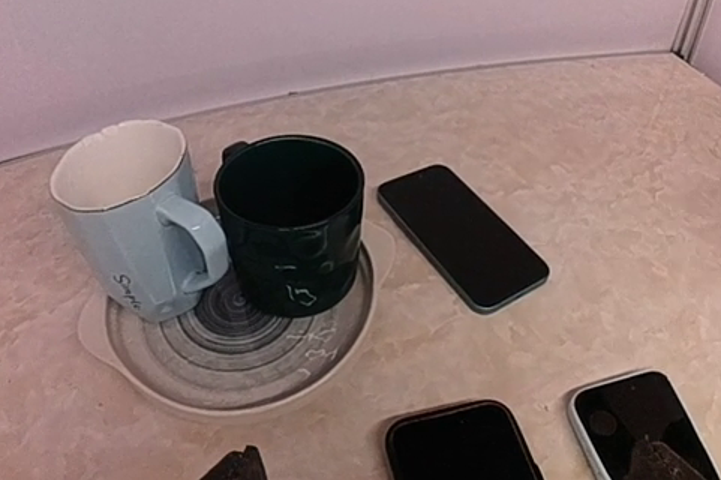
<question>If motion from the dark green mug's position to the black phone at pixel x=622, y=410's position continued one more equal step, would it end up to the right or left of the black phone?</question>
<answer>Right</answer>
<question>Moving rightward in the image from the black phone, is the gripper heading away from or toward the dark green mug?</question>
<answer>Away from</answer>
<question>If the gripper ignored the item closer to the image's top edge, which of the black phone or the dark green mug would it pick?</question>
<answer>The black phone</answer>
